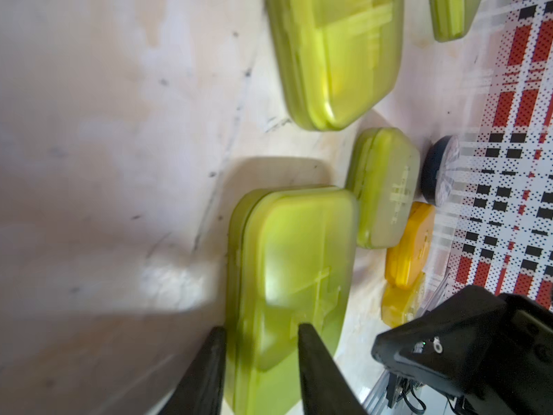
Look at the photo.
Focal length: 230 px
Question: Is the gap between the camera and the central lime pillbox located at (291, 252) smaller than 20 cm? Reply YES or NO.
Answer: YES

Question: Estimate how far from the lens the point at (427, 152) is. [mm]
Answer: About 262 mm

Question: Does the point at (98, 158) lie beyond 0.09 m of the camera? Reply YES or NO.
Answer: NO

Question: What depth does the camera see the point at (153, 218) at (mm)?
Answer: About 68 mm

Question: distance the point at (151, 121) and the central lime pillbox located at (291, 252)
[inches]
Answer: About 2.4 in

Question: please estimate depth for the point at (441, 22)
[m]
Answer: About 0.193 m

